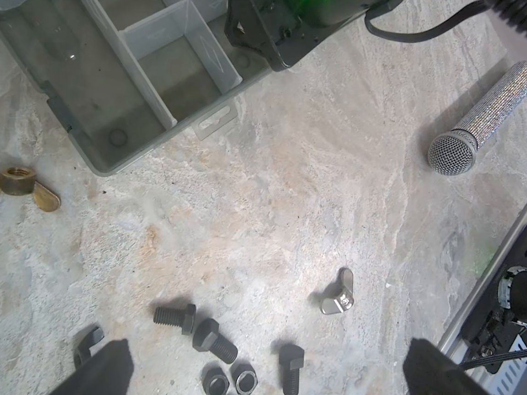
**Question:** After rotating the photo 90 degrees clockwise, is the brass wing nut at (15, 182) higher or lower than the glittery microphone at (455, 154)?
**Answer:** higher

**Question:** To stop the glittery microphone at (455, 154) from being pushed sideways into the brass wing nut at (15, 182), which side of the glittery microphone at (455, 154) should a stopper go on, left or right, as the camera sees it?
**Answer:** left

